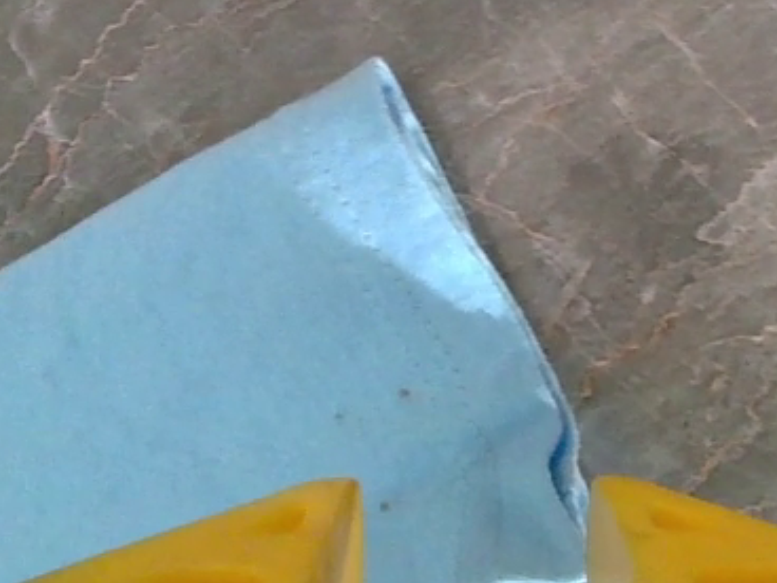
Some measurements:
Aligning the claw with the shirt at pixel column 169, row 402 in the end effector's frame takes 6.4 cm to the left and 4.0 cm down.
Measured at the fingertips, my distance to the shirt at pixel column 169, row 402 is 10.1 cm.
